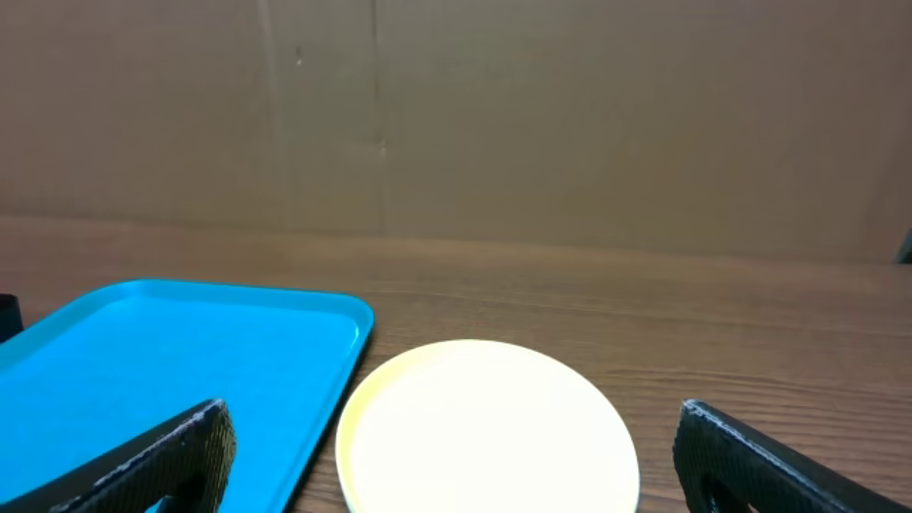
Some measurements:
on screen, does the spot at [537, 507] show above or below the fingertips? In the image, the spot at [537, 507] is below the fingertips.
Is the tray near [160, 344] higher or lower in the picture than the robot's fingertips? The tray near [160, 344] is higher in the picture.
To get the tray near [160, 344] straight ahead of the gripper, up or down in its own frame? Shift down.
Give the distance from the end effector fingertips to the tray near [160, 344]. My estimate: 416 mm.
